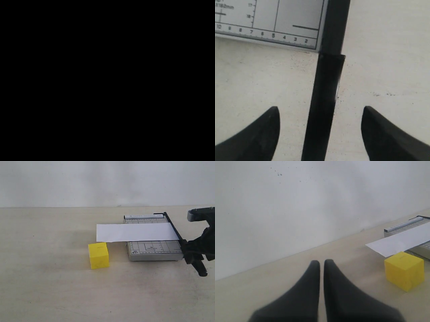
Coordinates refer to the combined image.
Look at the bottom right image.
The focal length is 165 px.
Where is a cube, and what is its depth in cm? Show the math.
Location: (403, 269)
Edge pixels: (403, 252), (405, 291)
Size in pixels = sqrt((405 - 403)^2 + (291 - 252)^2) = 39 px
Physical size: about 9.2 cm
Depth = focal length * physical size / size in pixels = 165 * 9.2 / 39 = 38.9 cm
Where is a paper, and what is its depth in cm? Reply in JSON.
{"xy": [403, 239], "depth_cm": 51.4}
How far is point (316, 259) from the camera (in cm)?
61.3
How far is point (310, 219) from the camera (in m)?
0.674
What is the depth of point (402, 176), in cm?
73.2
